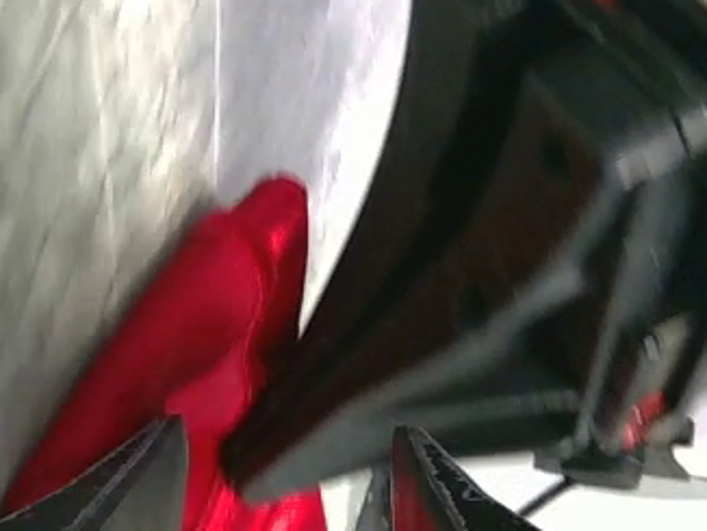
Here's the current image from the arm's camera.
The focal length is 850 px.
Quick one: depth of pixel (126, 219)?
14.0cm

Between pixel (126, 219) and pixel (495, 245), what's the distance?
6.1cm

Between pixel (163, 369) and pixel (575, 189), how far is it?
7.5cm

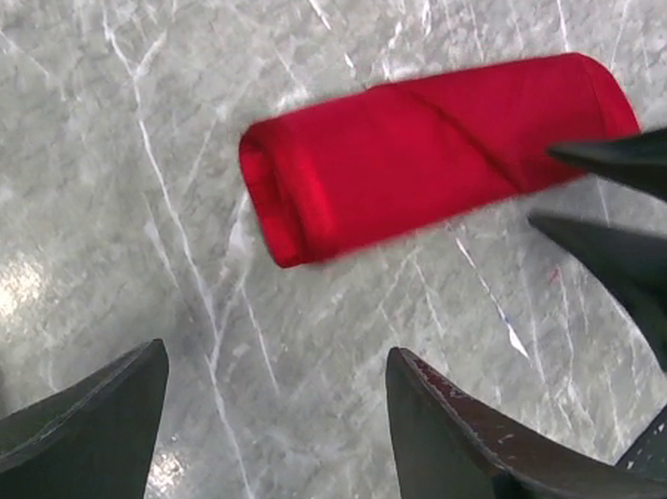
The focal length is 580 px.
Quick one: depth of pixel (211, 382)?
28.0cm

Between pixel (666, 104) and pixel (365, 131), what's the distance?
27.4cm

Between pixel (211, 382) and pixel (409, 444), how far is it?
18.0cm

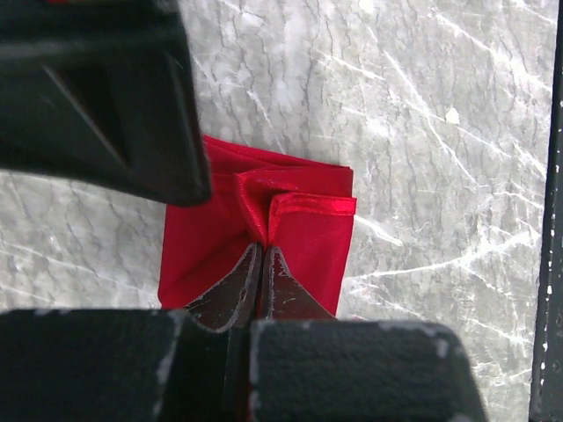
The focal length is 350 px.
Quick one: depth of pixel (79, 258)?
16.3cm

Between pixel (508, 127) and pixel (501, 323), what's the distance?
12.6cm

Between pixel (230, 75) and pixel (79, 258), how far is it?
11.6cm

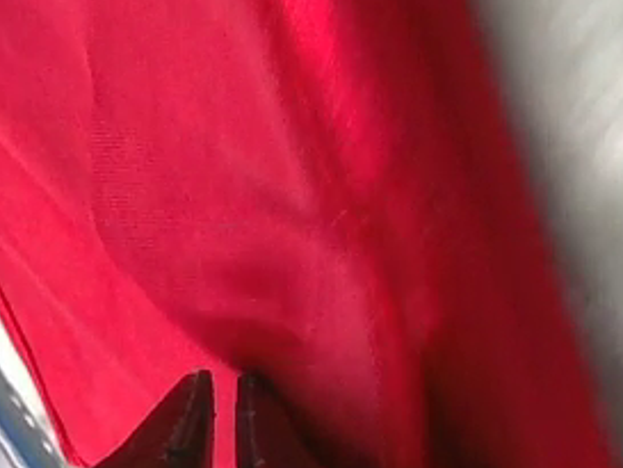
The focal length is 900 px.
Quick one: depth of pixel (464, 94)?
8.0cm

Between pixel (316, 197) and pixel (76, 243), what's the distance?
10.5cm

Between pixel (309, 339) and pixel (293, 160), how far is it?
2.8cm

